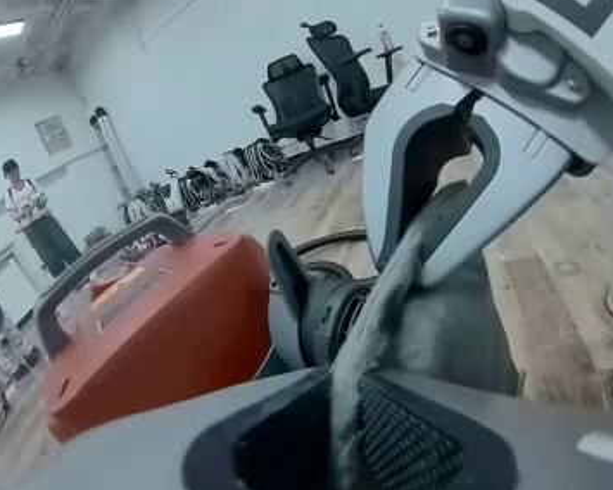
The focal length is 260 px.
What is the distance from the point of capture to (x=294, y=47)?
2100mm

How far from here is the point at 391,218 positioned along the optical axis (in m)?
0.130

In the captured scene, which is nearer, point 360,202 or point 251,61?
point 360,202

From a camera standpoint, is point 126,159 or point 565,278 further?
point 126,159

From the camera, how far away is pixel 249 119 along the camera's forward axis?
2660 millimetres

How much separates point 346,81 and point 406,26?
0.815 m

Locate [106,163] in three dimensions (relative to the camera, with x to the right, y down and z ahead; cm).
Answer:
(-330.6, -132.4, 365.5)

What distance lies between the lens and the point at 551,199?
0.636 m

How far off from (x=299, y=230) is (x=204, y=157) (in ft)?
8.170

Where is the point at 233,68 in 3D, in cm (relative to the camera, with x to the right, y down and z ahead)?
(-78.6, -183.6, 237.7)

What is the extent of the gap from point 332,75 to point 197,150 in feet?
6.774

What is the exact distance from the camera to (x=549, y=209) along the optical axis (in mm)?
607

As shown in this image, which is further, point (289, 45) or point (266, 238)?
point (289, 45)

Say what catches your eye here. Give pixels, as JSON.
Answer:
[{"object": "bag", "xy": [455, 325]}]

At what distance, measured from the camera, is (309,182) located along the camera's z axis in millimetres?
1885

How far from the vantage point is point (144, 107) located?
299.4 cm

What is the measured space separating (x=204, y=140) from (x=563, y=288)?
343.1cm

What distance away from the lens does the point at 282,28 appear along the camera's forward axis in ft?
6.648
